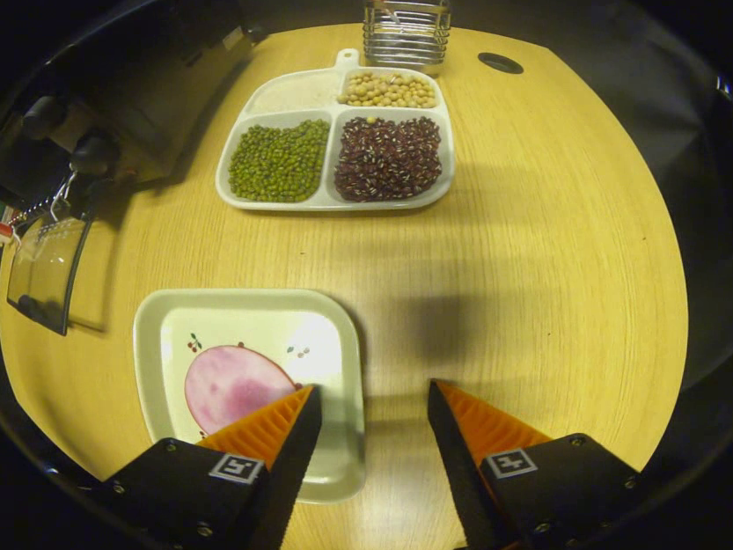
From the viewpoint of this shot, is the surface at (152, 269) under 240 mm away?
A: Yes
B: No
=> A
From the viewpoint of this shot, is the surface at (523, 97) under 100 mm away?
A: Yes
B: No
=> B
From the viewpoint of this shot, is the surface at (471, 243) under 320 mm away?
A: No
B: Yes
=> B
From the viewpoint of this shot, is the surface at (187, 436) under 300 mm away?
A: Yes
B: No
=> A
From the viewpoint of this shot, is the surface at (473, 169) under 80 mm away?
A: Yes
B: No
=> B
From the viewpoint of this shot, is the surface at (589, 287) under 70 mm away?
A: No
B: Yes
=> A
